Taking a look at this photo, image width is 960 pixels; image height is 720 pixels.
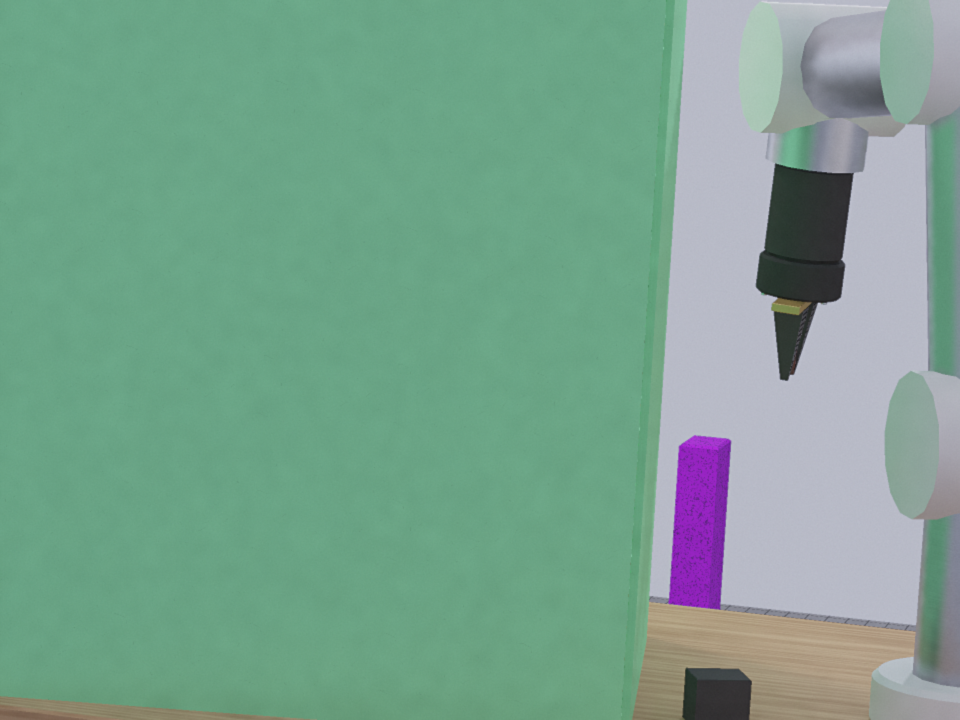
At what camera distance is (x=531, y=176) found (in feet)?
7.880

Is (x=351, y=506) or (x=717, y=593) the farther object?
(x=717, y=593)

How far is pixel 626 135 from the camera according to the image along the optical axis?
239.3 cm

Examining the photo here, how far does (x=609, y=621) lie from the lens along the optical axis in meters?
2.437

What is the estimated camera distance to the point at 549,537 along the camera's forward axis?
243.2 centimetres

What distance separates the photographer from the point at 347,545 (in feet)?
8.017

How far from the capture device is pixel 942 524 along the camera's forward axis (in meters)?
2.495

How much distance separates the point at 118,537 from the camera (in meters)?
2.455

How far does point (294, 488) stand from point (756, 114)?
560 mm

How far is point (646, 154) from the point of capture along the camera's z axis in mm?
2394

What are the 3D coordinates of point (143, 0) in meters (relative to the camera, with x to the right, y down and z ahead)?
(-0.210, -0.224, 2.406)

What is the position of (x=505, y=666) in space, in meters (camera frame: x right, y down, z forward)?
(0.016, 0.194, 2.446)

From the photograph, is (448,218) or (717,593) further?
(717,593)

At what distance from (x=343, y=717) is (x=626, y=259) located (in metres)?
0.345

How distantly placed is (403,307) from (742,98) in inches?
20.45

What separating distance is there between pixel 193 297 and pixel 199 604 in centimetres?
19.7

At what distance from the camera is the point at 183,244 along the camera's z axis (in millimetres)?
2425

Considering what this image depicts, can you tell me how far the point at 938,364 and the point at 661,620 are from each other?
0.409 m

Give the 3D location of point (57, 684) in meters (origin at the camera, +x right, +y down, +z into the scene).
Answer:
(-0.270, 0.208, 2.472)

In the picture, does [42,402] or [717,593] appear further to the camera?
[717,593]

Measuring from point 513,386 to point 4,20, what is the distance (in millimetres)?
392
